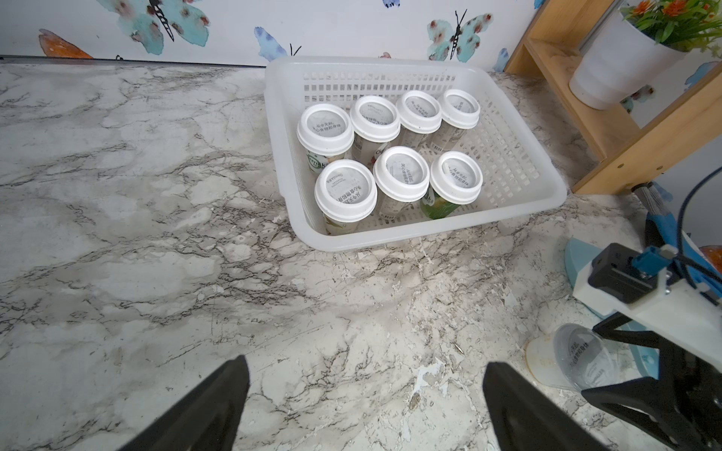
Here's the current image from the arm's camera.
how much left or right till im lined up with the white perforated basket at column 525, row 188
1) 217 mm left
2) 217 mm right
2)
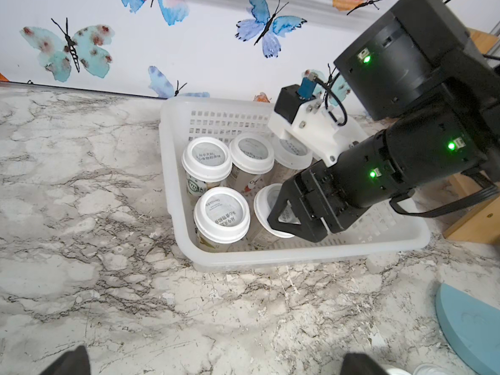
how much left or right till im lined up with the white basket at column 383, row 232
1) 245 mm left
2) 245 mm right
2)
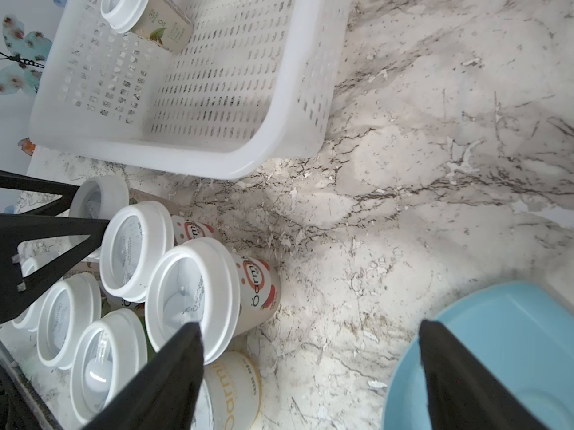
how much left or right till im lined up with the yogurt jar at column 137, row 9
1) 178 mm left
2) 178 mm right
1)
